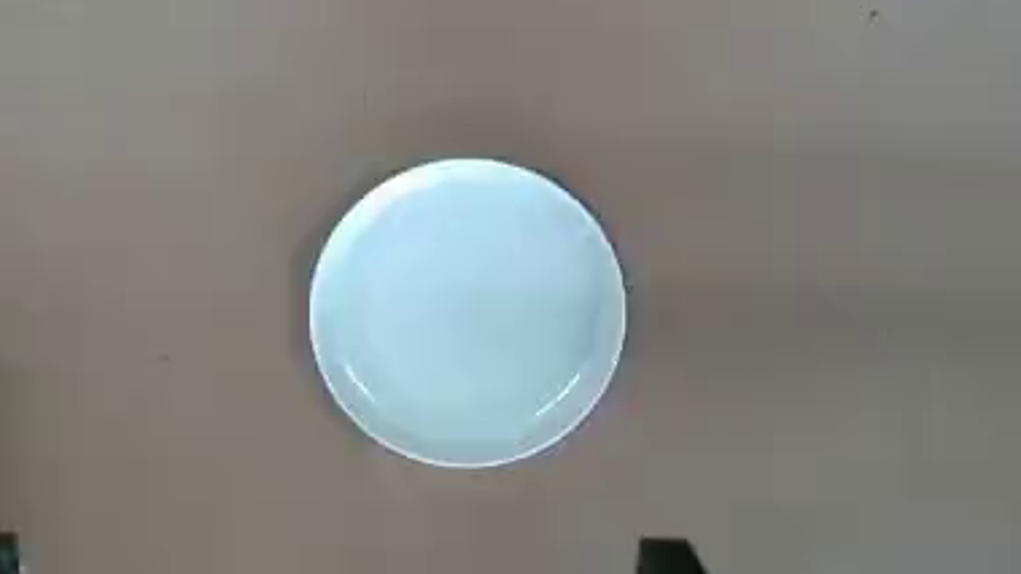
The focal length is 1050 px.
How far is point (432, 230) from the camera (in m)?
0.615
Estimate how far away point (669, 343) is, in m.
0.629
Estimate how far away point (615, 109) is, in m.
0.611
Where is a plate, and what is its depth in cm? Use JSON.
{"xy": [467, 300], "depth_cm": 62.1}
